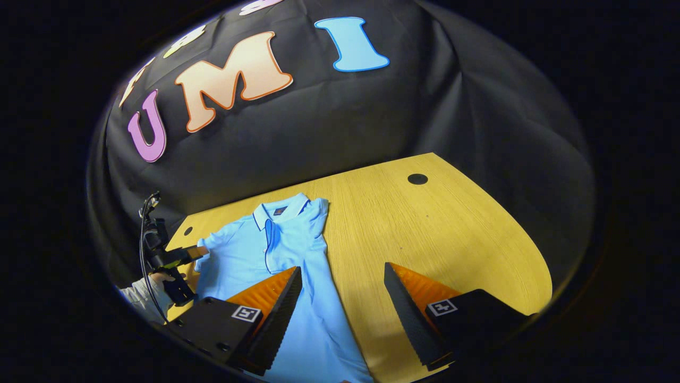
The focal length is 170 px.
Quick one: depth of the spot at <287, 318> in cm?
8.2 cm
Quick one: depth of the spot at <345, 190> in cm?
45.2 cm
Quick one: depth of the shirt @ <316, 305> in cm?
20.5 cm
